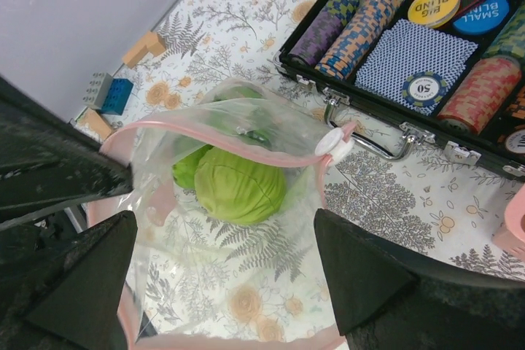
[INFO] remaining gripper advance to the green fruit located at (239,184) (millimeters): 117
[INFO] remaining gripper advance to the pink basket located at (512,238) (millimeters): 38
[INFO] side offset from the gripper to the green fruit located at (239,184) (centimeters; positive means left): -1.4
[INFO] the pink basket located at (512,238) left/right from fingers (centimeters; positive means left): -22.3
